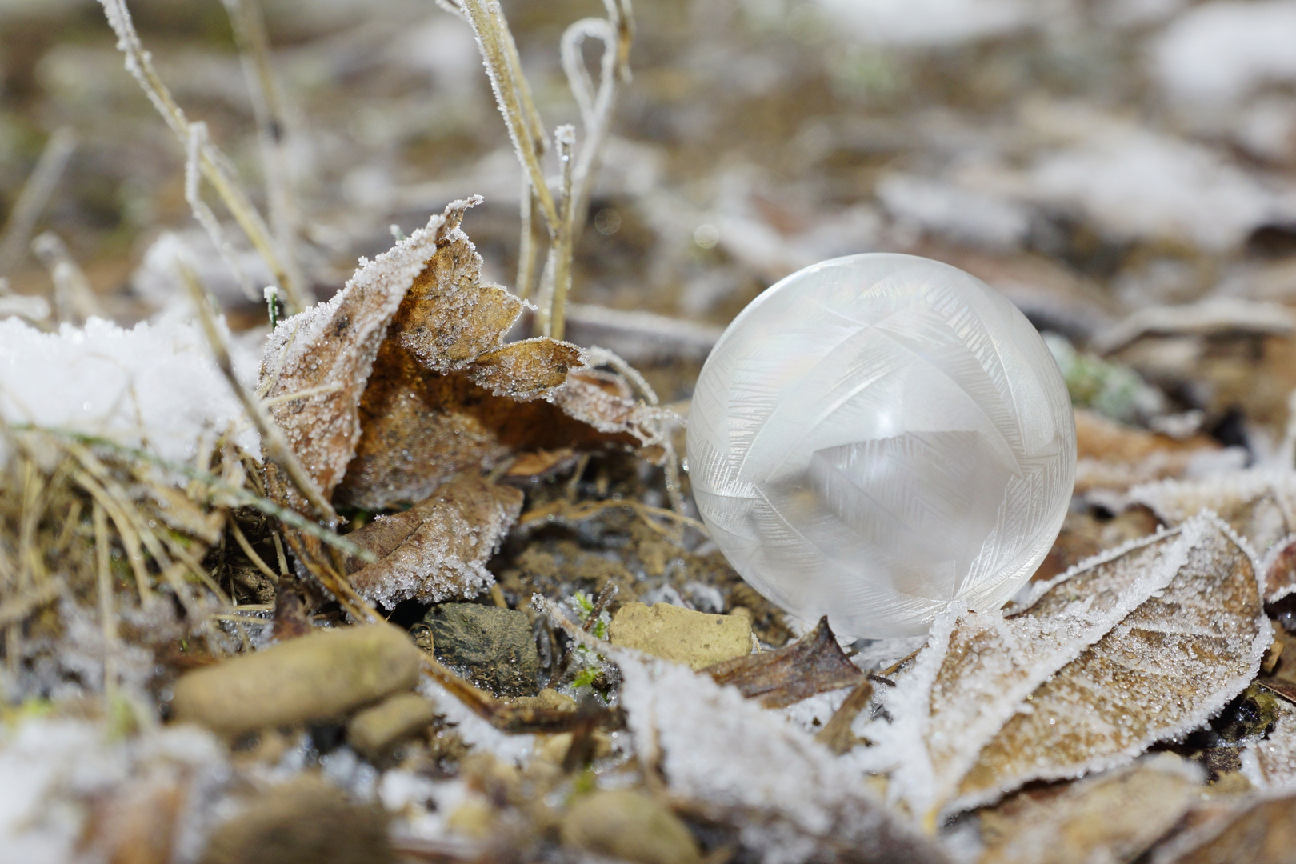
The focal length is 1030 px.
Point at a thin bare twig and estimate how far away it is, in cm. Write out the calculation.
Pixel: (254, 404)
Opposite edges: (177, 262), (330, 523)
Span in the image = sqrt((330 - 177)^2 + (523 - 262)^2) = 303 px
True span: about 2.9 cm
Distance from the camera = focal length * true span / span in the image = 1030 * 2.9 / 303 = 9.9 cm
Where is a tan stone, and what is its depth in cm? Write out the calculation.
Pixel: (298, 682)
Opposite edges: (171, 710), (420, 653)
Span in the image = sqrt((420 - 171)^2 + (710 - 653)^2) = 255 px
True span: about 2.2 cm
Distance from the camera = focal length * true span / span in the image = 1030 * 2.2 / 255 = 8.9 cm
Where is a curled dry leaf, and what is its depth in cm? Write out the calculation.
Pixel: (430, 403)
Opposite edges: (259, 387), (660, 418)
Span in the image = sqrt((660 - 259)^2 + (418 - 387)^2) = 402 px
True span: about 4.6 cm
Distance from the camera = focal length * true span / span in the image = 1030 * 4.6 / 402 = 11.8 cm
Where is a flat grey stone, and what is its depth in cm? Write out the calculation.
Pixel: (486, 646)
Opposite edges: (428, 612), (539, 688)
Span in the image = sqrt((539 - 428)^2 + (688 - 612)^2) = 135 px
True span: about 1.5 cm
Distance from the camera = focal length * true span / span in the image = 1030 * 1.5 / 135 = 11.4 cm
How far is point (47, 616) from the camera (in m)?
0.094
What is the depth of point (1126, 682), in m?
0.110
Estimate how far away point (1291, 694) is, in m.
0.116
